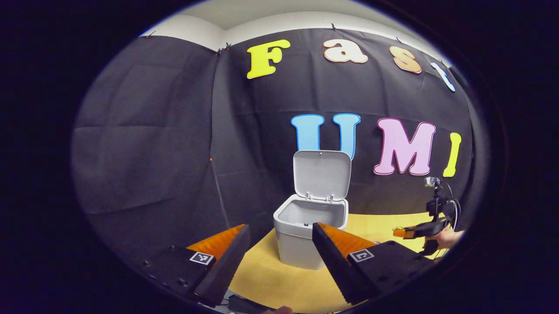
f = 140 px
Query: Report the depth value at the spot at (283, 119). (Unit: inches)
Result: I'd estimate 27.8 in.
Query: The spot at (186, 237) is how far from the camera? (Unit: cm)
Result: The spot at (186, 237) sits about 56.3 cm away.
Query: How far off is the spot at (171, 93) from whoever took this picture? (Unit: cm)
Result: Estimated at 46.6 cm.
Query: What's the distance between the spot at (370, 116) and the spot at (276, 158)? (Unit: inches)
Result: Best guess: 22.3 in.
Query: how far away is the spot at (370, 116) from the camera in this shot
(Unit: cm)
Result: Maybe 51.1 cm.
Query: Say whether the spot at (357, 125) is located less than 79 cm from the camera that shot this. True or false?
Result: True
